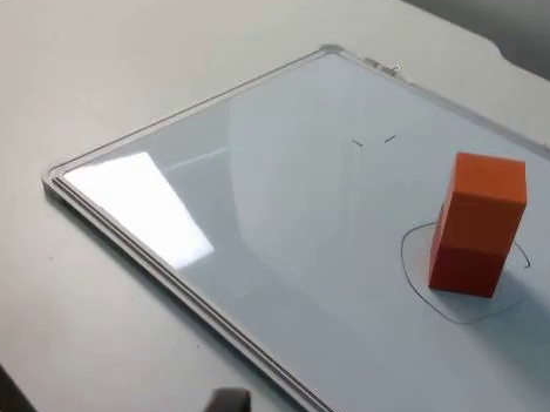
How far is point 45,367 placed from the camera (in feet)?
1.63

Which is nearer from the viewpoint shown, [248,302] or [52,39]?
[248,302]

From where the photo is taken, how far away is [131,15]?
3.012ft

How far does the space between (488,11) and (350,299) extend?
0.56 m

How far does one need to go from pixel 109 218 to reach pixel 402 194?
0.26m

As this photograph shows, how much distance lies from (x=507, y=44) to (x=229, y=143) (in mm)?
446

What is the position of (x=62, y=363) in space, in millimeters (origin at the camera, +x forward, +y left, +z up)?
(499, 149, -110)

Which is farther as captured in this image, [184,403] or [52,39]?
[52,39]

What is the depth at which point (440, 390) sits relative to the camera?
48.4cm

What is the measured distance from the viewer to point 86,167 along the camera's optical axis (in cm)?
66.5

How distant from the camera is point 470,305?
0.54 meters

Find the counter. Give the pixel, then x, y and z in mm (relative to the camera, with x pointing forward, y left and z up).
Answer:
(59, 76), at (798, 235, 140)

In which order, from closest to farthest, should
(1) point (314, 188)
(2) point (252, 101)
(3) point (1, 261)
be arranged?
(3) point (1, 261), (1) point (314, 188), (2) point (252, 101)

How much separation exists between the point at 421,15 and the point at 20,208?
23.05 inches

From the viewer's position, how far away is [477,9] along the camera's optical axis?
0.96m

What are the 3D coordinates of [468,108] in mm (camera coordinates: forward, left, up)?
(773, -207, 104)

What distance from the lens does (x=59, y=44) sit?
85.4cm

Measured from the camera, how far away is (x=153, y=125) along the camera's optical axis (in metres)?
0.72
